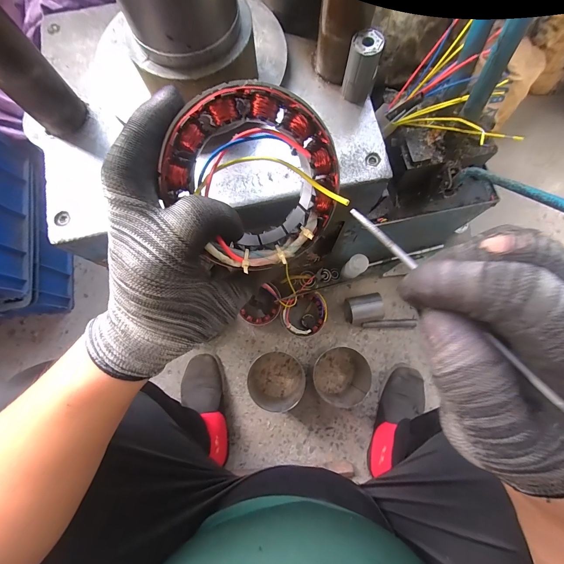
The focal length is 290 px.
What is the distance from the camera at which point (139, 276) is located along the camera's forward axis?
17.0cm

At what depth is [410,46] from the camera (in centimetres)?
49.6

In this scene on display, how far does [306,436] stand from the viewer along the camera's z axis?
0.729m

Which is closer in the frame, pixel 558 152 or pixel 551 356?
pixel 551 356

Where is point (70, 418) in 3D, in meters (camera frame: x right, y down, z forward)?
(-0.154, 0.100, 0.211)

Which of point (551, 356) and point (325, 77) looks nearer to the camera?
point (551, 356)

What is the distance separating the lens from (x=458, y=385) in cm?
11.5

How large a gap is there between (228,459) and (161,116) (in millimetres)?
769

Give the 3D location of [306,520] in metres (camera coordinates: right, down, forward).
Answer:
(0.024, 0.235, 0.286)

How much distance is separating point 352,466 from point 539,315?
74.3 centimetres

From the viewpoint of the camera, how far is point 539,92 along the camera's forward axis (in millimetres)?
923

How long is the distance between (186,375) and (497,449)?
0.724 metres

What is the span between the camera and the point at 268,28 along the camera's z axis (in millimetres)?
413

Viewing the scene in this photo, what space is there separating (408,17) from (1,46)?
563 millimetres

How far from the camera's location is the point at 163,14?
0.268 meters

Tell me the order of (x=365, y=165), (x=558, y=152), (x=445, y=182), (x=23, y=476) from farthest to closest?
(x=558, y=152) → (x=445, y=182) → (x=365, y=165) → (x=23, y=476)

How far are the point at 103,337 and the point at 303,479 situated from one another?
1.134ft

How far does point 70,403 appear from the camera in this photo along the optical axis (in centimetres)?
20.8

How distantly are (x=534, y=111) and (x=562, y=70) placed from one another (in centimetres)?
12.1

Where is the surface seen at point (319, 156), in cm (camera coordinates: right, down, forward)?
(2.5, -8.2, 18.9)

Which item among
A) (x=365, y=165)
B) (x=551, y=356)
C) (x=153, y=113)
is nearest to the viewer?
(x=551, y=356)

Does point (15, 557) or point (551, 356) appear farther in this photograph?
point (15, 557)

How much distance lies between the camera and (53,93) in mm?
363
